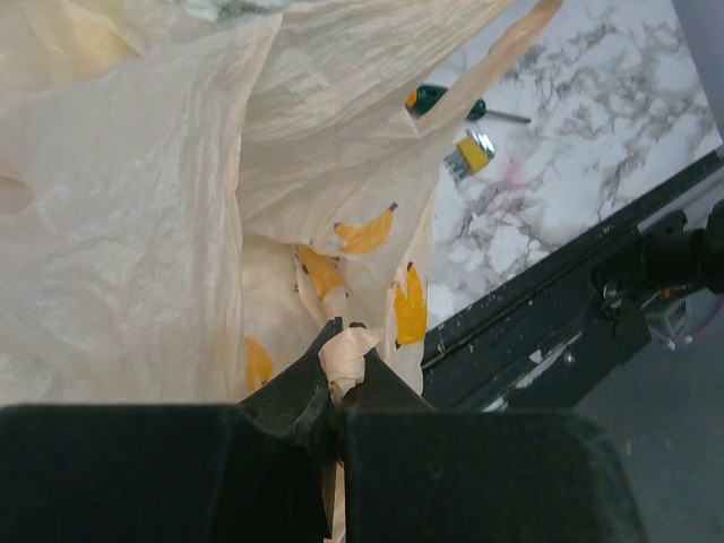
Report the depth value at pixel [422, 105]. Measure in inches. 15.4 inches
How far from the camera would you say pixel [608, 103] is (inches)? 21.3 inches
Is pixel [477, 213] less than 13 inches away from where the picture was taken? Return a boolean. false
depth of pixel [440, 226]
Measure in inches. 16.2 inches
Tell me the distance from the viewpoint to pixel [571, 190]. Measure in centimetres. 49.5 centimetres
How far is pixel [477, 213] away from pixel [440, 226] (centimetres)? 4.8 centimetres
